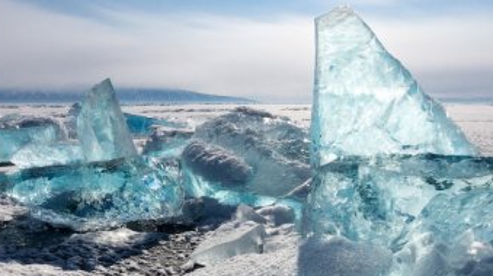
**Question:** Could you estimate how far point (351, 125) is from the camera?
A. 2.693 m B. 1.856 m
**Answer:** B

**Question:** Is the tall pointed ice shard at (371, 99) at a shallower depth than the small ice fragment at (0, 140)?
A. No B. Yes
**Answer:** B

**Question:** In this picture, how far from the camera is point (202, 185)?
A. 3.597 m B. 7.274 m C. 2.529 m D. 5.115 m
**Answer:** C

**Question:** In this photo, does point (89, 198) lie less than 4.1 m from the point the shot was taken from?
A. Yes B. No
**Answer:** A

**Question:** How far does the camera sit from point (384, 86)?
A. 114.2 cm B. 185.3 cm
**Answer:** B

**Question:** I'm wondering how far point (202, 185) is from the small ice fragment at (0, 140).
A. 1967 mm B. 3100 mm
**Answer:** A

